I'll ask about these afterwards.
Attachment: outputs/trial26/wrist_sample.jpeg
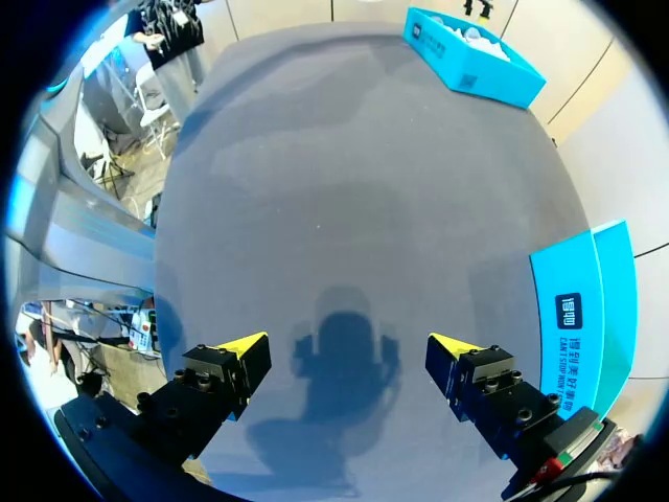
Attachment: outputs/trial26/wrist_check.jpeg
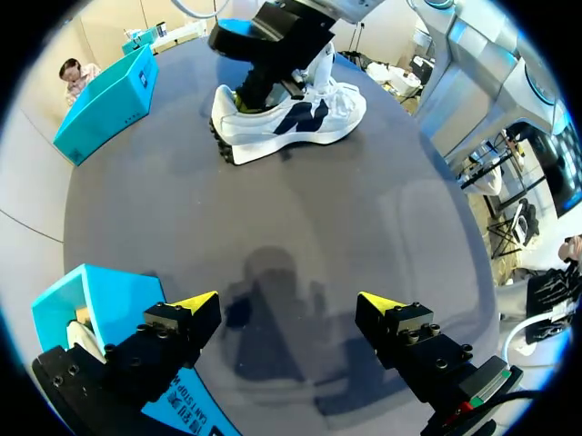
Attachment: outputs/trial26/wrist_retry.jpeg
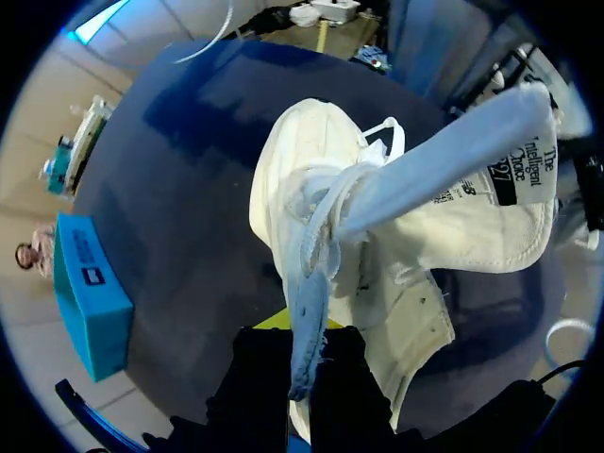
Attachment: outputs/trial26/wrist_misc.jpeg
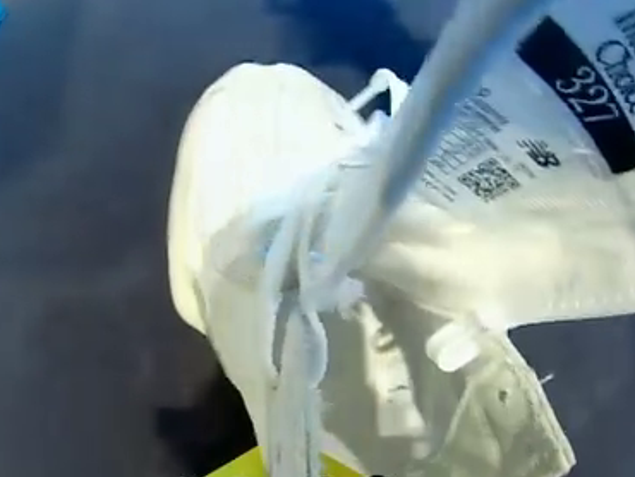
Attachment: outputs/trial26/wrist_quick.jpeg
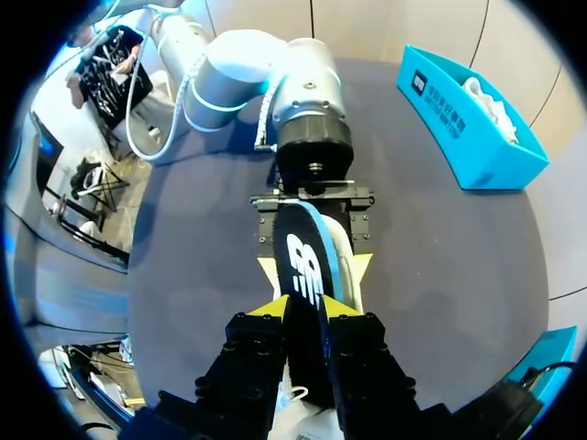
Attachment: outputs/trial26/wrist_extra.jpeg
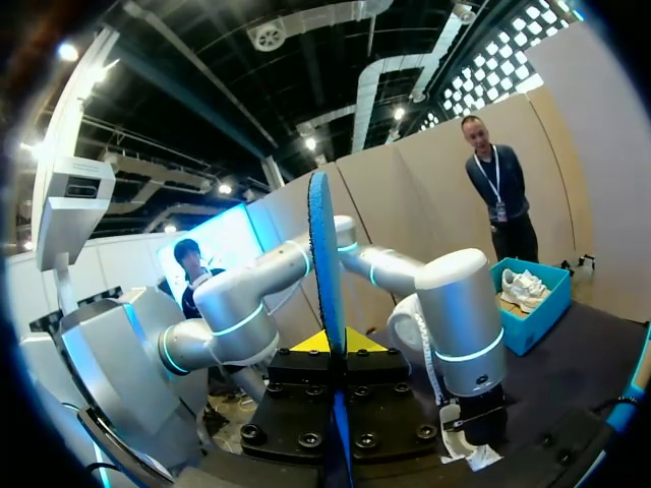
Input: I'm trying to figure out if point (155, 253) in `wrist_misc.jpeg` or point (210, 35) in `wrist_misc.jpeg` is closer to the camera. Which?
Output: The nearer one is point (155, 253) in `wrist_misc.jpeg`.
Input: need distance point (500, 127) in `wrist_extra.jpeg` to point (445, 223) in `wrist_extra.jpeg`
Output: Around 117.5 cm, point to point.
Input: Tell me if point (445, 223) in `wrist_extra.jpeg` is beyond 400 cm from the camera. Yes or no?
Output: No
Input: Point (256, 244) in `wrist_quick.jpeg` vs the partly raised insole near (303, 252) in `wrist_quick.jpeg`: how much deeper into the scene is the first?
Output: Point (256, 244) in `wrist_quick.jpeg` is farther by 13.9 cm.
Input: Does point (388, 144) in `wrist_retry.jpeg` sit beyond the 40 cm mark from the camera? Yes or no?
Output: No
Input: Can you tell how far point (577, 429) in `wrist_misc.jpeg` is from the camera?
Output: That's 16.9 cm.
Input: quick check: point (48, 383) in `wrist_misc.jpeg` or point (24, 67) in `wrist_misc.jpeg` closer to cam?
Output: Closer: point (48, 383) in `wrist_misc.jpeg`
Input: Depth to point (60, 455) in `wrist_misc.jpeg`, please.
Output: The camera is 14.3 cm from point (60, 455) in `wrist_misc.jpeg`.
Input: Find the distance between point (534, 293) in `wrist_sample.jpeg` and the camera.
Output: 27.2 cm from the camera.
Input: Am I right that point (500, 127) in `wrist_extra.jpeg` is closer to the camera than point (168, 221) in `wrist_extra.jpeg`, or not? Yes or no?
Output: Yes
